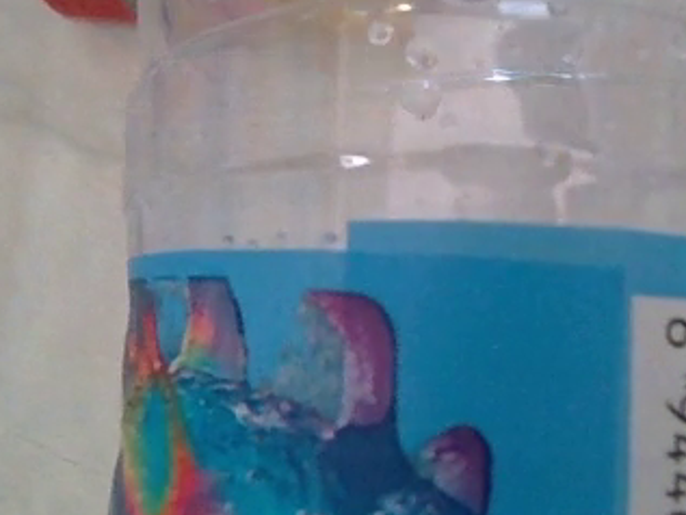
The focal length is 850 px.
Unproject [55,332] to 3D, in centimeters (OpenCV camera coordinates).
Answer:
(-9.5, 2.5, 29.4)

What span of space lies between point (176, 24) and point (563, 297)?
42 mm

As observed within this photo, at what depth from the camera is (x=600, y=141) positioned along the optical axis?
0.060 m

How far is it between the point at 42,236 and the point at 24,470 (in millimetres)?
80

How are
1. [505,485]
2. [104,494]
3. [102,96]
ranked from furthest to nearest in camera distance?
[102,96] > [104,494] > [505,485]

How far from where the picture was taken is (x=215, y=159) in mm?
67

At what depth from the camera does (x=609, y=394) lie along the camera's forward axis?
0.053m

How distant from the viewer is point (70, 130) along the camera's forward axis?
0.320m

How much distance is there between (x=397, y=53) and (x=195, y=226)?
0.020 m

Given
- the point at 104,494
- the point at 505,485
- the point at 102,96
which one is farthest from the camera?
the point at 102,96

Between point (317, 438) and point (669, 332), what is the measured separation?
2.4 cm

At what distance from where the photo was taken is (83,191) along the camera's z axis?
311 mm

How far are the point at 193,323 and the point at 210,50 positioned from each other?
23mm

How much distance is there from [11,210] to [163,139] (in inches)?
10.30

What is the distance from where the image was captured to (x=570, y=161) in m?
0.059

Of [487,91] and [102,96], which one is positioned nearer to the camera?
[487,91]

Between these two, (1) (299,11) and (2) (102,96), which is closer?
(1) (299,11)

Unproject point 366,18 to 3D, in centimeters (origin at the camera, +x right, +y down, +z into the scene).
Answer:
(0.2, -1.8, 6.5)

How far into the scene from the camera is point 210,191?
6.6 centimetres

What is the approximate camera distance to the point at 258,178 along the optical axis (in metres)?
0.064

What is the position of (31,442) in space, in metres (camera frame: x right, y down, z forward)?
(-0.099, 0.059, 0.283)

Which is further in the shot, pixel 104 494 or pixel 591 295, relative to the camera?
pixel 104 494

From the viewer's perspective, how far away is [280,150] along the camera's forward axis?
0.064 meters
